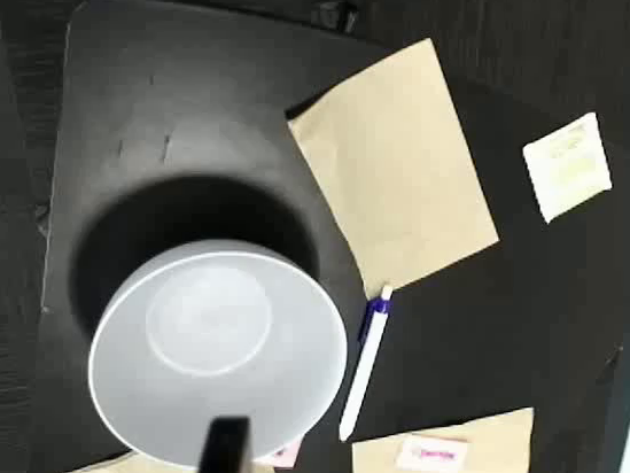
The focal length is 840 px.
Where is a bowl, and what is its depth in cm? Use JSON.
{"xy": [222, 338], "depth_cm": 61.5}
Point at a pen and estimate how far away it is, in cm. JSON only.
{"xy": [380, 303], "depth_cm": 62.5}
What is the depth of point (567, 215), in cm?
63.4
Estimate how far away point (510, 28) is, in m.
1.511
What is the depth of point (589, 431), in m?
2.138
